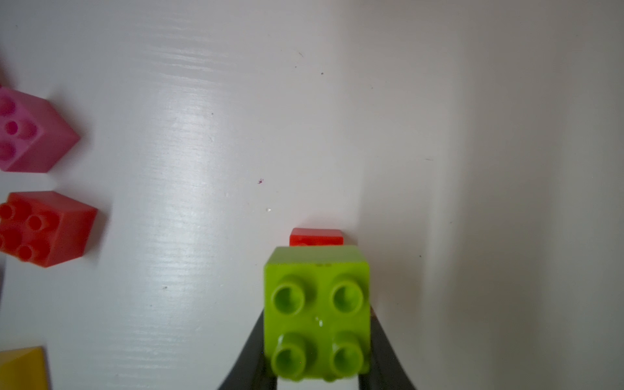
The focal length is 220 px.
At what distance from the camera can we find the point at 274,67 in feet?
0.447

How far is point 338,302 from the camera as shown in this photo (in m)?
0.066

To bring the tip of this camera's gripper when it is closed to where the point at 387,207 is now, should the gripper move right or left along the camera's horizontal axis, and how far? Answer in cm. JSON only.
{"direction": "right", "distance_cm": 4.7}

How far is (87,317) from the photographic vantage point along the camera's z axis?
5.46 inches

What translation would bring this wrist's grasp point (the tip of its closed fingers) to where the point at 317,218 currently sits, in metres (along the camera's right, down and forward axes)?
(0.001, -0.035, 0.046)

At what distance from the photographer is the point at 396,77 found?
0.460ft

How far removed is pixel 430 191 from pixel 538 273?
9.5cm

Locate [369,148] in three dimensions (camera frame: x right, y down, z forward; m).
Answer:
(0.036, -0.027, 0.141)

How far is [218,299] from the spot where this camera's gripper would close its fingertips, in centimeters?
7.9

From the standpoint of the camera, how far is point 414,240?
146mm

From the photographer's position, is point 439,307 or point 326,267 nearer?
point 326,267

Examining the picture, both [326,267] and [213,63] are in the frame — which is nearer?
[326,267]

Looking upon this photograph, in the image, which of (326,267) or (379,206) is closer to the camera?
(326,267)

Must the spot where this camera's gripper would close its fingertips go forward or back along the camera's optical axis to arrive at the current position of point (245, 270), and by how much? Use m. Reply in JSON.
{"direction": "forward", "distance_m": 0.046}

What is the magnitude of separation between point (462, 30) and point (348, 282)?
168mm

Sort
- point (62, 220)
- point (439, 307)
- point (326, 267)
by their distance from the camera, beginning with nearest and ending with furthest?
point (326, 267)
point (62, 220)
point (439, 307)

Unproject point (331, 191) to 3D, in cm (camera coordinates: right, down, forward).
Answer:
(1.1, 0.0, 14.1)

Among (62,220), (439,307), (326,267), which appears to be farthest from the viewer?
(439,307)

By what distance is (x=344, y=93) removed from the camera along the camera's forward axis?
0.456ft

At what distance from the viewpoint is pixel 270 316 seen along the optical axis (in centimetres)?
6.5

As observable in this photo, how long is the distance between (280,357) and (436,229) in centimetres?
12.5

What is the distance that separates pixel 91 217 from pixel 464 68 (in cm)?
25.2

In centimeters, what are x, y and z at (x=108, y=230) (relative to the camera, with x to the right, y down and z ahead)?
(-12.9, 2.2, 13.7)

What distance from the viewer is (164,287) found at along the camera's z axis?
0.140 metres

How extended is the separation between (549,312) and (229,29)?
277 millimetres

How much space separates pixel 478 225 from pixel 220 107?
0.184 meters

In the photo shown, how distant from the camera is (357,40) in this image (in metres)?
0.138
